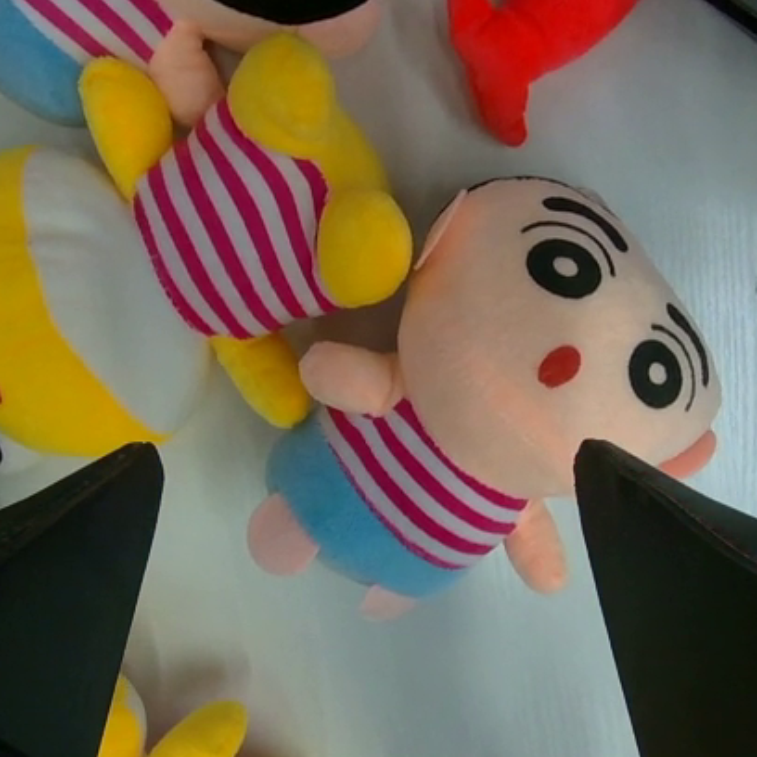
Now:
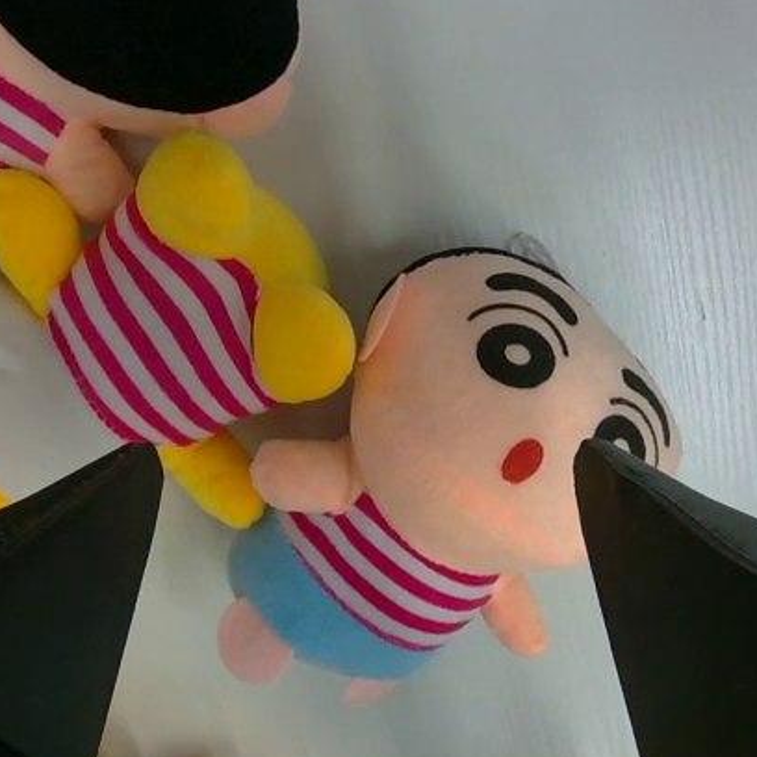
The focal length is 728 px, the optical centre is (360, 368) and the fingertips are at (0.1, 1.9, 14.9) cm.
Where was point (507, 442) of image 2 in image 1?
[546, 346]
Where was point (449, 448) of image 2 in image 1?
[491, 346]
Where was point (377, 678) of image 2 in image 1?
[396, 591]
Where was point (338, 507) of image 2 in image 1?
[378, 409]
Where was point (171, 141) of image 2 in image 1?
[266, 40]
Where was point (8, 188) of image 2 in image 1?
[114, 73]
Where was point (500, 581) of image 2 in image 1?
[526, 510]
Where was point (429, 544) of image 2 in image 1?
[462, 451]
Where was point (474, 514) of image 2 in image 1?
[508, 416]
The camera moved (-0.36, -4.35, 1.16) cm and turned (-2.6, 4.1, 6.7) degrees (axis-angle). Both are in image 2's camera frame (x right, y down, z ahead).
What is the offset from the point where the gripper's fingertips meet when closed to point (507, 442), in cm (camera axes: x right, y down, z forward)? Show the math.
In image 1: (546, 346)
Lens distortion: small
With the camera's turn undone = (546, 346) rotated by (2.6, -4.1, -6.7) degrees = (486, 295)
Disparity in y = 295 - 442 = -147 px
Pixels from centre = 295 - 368 = -73 px
Depth = (focal length × move down - pixels from centre × move ahead) / disparity = (728 × (-4.35) - (-73) × 1.16) / (-147) = (-3166.8 - (-84.68)) / (-147) = -3082.12 / (-147) = 21.0 cm
Right of the camera = (x - centre x) × depth / focal length = (507 - 360) × 21.0 / 728 = 4.2 cm
Down from the camera = (y - centre y) × depth / focal length = (442 - 368) × 21.0 / 728 = 2.1 cm
Offset = (right, down, depth) - fingertips = (4.2, 2.1, 21.0) - (0.1, 1.9, 14.9) = (4.1, 0.2, 6.1) cm
Would closing now pinch that exact spot? no
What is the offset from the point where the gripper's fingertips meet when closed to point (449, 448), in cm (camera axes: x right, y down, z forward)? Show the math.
In image 1: (491, 346)
Lens distortion: small
With the camera's turn undone = (491, 346) rotated by (2.6, -4.1, -6.7) degrees = (433, 301)
Disparity in y = 301 - 448 = -147 px
Pixels from centre = 301 - 368 = -67 px
Depth = (focal length × move down - pixels from centre × move ahead) / disparity = (728 × (-4.35) - (-67) × 1.16) / (-147) = (-3166.8 - (-77.72)) / (-147) = -3089.08 / (-147) = 21.0 cm
Right of the camera = (x - centre x) × depth / focal length = (449 - 360) × 21.0 / 728 = 2.6 cm
Down from the camera = (y - centre y) × depth / focal length = (448 - 368) × 21.0 / 728 = 2.3 cm
Offset = (right, down, depth) - fingertips = (2.6, 2.3, 21.0) - (0.1, 1.9, 14.9) = (2.5, 0.4, 6.1) cm
Would closing now pinch that exact spot? no
